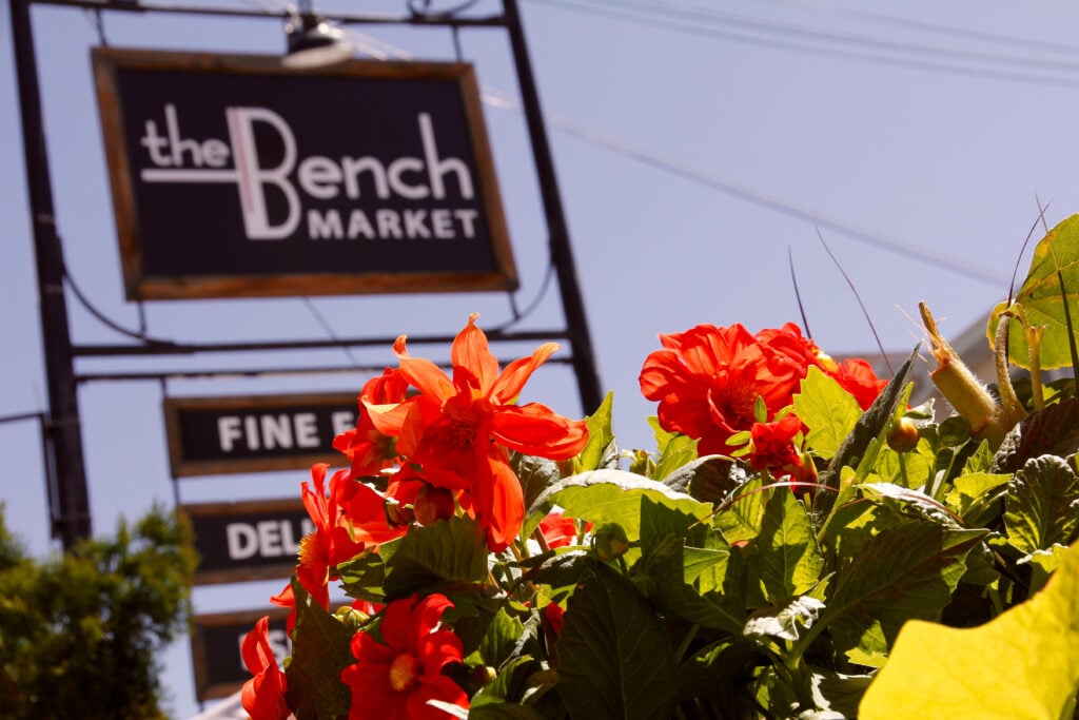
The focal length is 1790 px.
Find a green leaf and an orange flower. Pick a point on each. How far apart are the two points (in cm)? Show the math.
Green leaf: at (615, 498), depth ≈ 92.9 cm
Orange flower: at (477, 428), depth ≈ 95.2 cm
Offset in the image plane ≈ 8.1 cm
Depth offset = 95.2 - 92.9 = 2.3 cm
Distance = √(offset in the image plane² + depth offset²) = √(8.1² + 2.3²) = 8.4 cm
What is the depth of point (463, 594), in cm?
96.8
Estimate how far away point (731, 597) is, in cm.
89.8
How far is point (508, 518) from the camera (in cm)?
94.5
